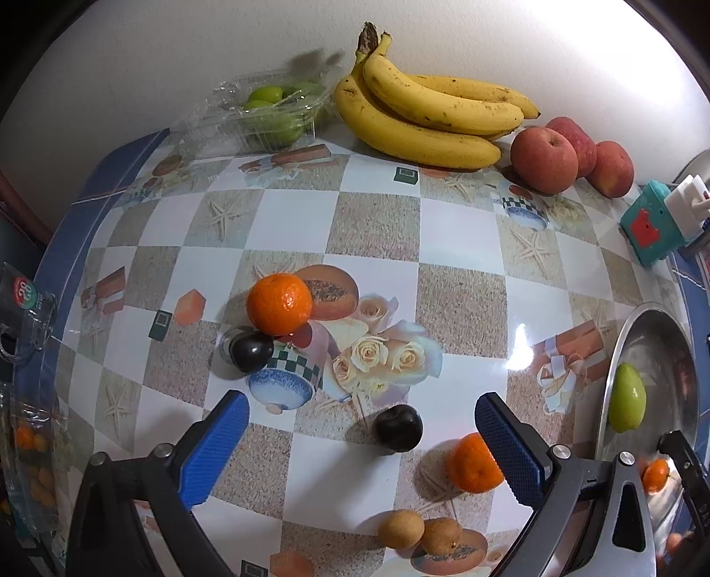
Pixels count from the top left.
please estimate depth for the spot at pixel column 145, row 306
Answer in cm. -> 18.4 centimeters.
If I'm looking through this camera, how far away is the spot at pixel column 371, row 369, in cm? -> 16.5 centimeters.
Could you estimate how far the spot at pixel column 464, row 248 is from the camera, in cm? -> 19.0 centimeters.
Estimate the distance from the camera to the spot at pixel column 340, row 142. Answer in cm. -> 24.6 centimeters.
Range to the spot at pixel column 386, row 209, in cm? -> 20.3 centimeters.
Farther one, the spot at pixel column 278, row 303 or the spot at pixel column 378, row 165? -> The spot at pixel column 378, row 165.
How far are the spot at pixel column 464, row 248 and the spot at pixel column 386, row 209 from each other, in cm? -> 6.8 centimeters.
